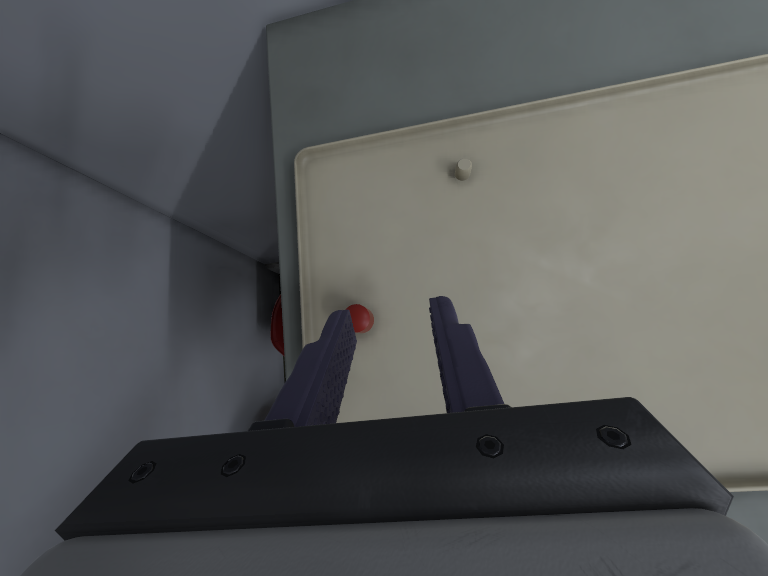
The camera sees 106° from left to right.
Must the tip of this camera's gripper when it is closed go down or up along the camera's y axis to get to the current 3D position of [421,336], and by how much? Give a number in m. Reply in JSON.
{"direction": "down", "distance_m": 0.022}

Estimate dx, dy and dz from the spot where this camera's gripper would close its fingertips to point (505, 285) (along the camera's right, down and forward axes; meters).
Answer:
(0.092, -0.019, 0.081)

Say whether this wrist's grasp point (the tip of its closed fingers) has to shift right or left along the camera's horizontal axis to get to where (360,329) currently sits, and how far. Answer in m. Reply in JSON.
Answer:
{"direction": "left", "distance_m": 0.022}

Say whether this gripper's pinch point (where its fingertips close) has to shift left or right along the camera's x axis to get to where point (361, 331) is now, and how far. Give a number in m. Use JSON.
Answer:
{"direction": "left", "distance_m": 0.021}

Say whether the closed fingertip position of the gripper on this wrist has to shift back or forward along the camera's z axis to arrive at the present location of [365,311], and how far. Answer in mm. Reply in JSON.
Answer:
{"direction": "forward", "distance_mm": 74}

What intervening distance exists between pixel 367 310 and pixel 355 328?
0.65 inches

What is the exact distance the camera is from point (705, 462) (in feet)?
0.631

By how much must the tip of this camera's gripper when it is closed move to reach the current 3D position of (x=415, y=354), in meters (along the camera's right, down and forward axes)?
(0.021, 0.036, 0.081)

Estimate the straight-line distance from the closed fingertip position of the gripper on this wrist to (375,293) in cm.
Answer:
9.7

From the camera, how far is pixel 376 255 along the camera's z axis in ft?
0.833

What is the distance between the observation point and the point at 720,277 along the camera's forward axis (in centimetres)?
21.1

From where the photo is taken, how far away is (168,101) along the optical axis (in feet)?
1.351

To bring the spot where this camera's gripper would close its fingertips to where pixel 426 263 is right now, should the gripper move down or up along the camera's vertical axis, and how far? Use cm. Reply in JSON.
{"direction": "up", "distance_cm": 3.7}

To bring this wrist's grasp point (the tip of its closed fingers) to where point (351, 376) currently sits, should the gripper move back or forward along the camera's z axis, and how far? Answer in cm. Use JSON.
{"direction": "forward", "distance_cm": 8.5}

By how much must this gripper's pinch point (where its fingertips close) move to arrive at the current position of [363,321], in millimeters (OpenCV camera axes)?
(-20, 9, 71)

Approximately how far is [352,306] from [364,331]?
0.075 feet

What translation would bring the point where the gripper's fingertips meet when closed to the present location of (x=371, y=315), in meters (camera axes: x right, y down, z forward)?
(-0.014, 0.005, 0.083)

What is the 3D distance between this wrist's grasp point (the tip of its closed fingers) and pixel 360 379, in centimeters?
10.4

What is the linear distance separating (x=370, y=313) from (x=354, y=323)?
0.017m

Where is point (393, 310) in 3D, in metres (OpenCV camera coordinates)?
(0.008, 0.019, 0.242)
